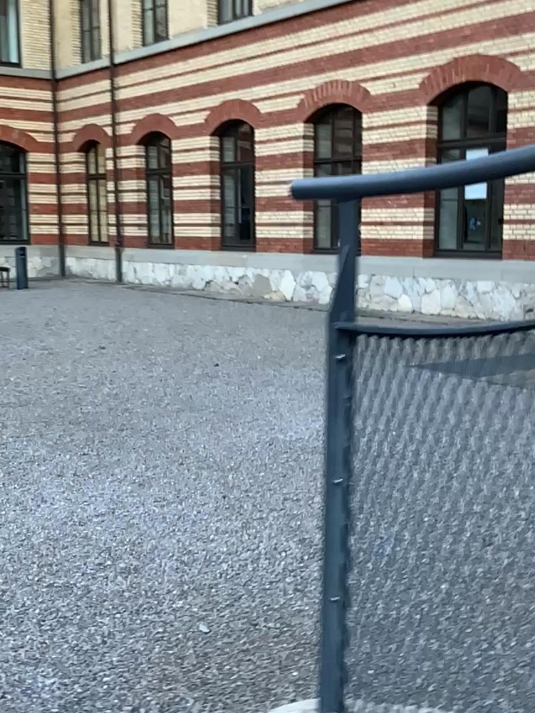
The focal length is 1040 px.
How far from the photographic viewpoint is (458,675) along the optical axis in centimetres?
146

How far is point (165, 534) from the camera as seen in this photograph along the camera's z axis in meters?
4.90

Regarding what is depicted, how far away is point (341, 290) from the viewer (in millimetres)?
1466

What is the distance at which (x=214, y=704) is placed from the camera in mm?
3332

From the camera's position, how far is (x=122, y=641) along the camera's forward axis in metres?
3.80

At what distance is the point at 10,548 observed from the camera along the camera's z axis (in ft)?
15.8

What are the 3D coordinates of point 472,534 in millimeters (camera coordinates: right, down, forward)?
(286, 248, 1425)

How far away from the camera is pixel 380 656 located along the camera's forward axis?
1.53 m

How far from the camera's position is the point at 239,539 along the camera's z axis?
4785 mm

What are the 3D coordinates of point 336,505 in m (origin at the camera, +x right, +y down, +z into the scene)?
(0.10, 0.22, 1.54)

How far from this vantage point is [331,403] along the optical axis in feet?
4.84
